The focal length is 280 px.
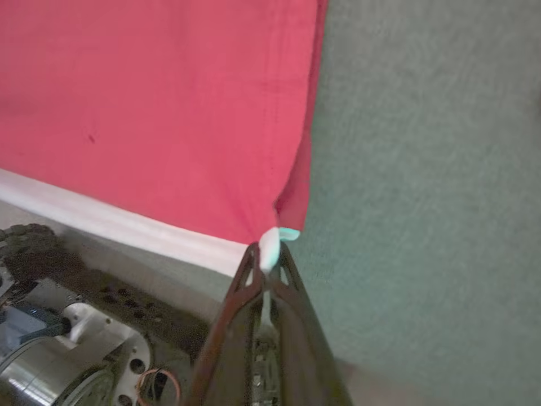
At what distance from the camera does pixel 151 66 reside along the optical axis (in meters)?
0.189

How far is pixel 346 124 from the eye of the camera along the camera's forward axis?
6.57 inches

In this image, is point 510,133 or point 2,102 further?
point 2,102

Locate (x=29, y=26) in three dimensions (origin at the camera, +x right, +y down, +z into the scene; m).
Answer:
(-0.174, -0.128, 0.197)

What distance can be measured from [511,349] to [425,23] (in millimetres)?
190

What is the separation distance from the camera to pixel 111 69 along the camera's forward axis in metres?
0.193

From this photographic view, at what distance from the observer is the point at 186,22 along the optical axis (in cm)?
18.0

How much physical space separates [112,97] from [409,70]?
0.610ft

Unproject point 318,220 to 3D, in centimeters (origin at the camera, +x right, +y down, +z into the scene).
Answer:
(3.0, 1.1, 17.6)

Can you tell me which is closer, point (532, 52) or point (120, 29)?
point (532, 52)

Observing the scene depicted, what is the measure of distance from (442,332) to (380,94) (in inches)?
5.75

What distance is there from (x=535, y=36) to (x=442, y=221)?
0.105 m

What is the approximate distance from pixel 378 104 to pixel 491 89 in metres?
0.056

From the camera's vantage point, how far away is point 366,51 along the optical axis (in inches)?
6.43

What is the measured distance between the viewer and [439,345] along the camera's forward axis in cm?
16.5

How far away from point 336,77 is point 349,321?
15.1 centimetres

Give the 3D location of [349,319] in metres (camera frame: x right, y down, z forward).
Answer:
(0.052, 0.076, 0.178)

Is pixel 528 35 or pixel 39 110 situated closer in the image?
pixel 528 35

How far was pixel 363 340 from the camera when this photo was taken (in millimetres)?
177

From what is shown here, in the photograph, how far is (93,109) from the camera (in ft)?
0.620

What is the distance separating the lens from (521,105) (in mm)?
146
